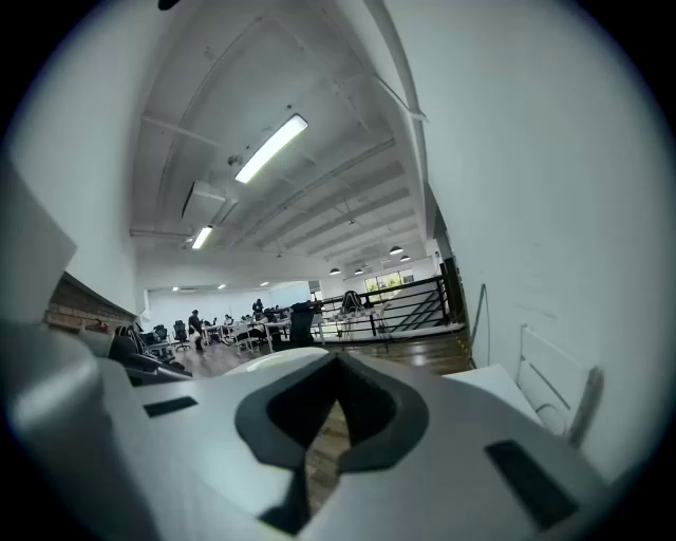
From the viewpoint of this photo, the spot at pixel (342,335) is 3.44 m away.
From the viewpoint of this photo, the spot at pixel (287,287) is 4.72 m away.
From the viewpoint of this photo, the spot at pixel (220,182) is 2.15 m away.
